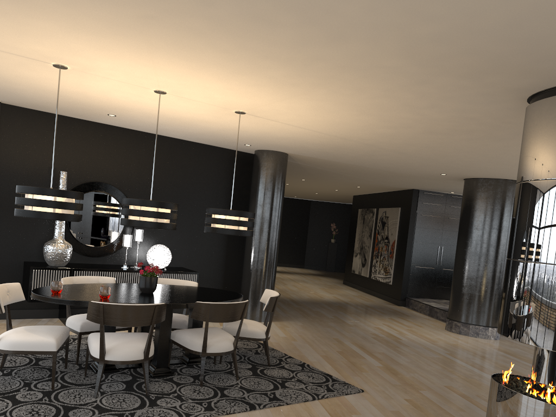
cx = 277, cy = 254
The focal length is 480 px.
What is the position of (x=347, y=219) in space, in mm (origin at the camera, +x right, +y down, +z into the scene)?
(2757, -1375, 18939)

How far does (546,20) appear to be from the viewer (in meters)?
2.44

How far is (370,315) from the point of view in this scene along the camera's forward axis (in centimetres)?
942

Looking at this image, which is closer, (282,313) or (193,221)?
(193,221)

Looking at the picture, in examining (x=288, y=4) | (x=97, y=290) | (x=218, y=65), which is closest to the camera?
(x=288, y=4)

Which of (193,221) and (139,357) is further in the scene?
(193,221)

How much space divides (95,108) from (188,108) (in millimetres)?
1300

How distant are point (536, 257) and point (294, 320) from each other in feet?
16.8

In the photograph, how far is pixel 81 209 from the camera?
13.9 feet

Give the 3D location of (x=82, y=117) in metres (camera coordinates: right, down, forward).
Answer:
(-2.59, -1.82, 6.36)

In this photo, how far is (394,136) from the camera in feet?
18.3

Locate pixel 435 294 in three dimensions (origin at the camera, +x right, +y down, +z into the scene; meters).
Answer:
(3.73, 0.95, 11.33)

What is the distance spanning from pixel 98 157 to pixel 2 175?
122 cm

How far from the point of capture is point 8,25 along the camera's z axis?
10.8 ft

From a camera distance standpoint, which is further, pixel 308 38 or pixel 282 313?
pixel 282 313

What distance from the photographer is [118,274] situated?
21.0 ft

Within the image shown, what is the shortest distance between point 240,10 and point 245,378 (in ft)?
11.0

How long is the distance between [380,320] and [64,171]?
592 centimetres

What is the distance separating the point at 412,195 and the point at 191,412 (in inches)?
337

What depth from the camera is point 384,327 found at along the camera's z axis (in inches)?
328

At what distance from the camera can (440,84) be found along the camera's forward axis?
3.60 meters

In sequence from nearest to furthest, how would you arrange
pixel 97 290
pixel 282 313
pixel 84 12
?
pixel 84 12, pixel 97 290, pixel 282 313

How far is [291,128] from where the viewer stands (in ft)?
18.9
